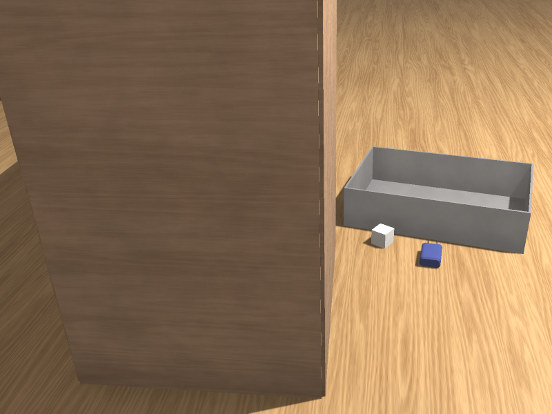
* **spatial distance the plug near column 430, row 254 to the bin near column 444, row 185 (centimeters):** 24.5
* **the bin near column 444, row 185 depth from viewpoint (centimeters):** 103.3
* **the plug near column 430, row 254 distance to camera (centimeters):** 82.6
